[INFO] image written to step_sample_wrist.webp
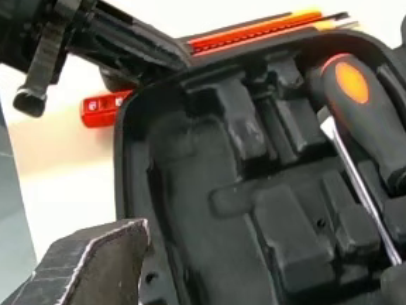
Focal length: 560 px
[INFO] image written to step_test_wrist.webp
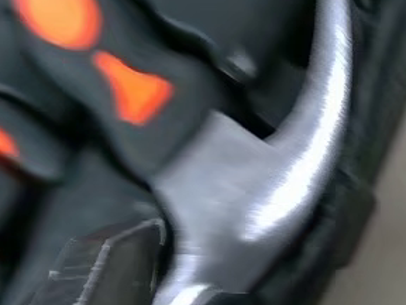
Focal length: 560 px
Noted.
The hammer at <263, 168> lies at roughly 0.117 m from the camera.
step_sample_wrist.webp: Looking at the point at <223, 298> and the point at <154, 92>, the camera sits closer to the point at <223, 298>.
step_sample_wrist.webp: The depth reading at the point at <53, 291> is 0.069 m.
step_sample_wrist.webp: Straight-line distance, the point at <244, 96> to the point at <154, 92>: 0.044 m.
